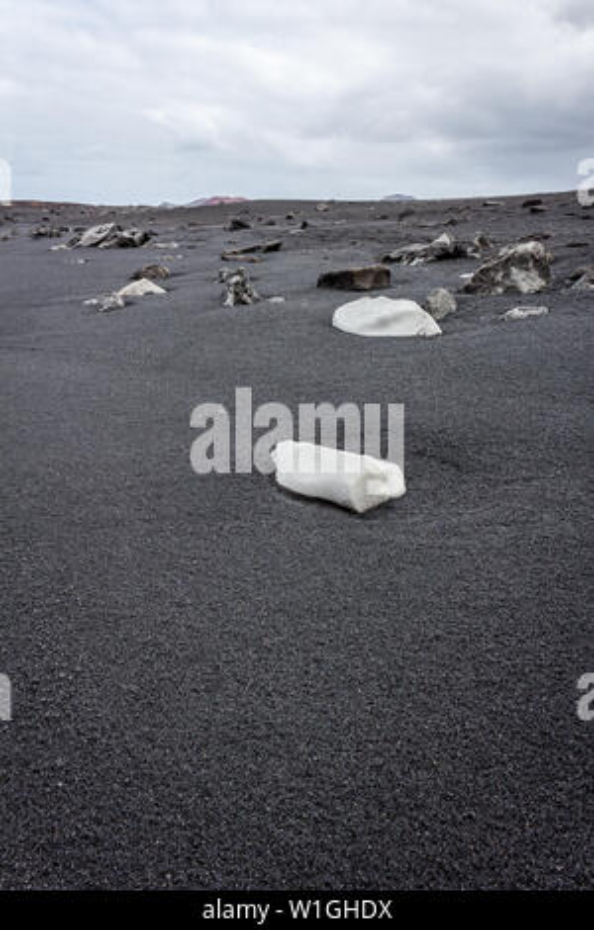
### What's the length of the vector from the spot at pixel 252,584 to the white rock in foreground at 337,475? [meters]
Around 0.45 metres.

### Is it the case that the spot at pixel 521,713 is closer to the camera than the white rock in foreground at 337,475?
Yes.

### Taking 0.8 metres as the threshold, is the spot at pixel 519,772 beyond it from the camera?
Yes.

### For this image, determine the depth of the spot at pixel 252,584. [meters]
Around 2.24 metres.

